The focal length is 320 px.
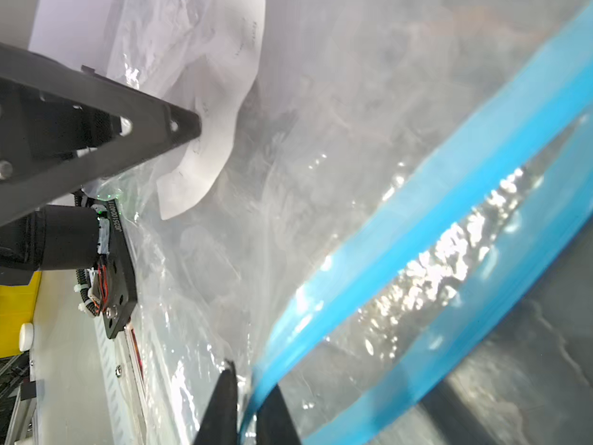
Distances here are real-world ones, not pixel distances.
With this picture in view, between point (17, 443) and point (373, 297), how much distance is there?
81.8cm

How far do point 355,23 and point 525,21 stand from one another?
5.8 cm

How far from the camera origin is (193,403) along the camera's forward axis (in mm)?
202

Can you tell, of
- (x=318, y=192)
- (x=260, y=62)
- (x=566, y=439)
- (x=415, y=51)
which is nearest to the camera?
(x=566, y=439)

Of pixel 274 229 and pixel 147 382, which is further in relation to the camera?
pixel 147 382

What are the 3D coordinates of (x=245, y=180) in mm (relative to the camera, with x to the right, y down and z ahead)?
(-29, -22, 173)

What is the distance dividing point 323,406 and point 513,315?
7.7 centimetres

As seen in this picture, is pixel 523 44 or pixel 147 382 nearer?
pixel 523 44

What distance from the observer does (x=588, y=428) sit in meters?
0.090

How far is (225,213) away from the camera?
18.4cm

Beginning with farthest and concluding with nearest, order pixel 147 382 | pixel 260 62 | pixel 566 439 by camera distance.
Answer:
1. pixel 147 382
2. pixel 260 62
3. pixel 566 439

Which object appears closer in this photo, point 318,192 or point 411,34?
point 411,34

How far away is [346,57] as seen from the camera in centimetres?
13.3

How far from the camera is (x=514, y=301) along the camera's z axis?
0.099 metres

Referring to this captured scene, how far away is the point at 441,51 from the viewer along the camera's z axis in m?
0.110

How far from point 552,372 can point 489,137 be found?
59 millimetres

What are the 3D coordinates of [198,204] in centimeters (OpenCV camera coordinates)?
(-6.6, -1.2, 20.5)

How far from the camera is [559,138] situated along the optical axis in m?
0.090

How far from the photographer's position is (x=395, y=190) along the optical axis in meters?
0.119

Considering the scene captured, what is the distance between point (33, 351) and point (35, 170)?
0.711m

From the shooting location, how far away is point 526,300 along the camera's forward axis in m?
0.097

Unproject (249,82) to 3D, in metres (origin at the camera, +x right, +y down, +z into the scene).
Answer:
(-0.027, -0.073, 0.173)

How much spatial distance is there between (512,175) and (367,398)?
84mm
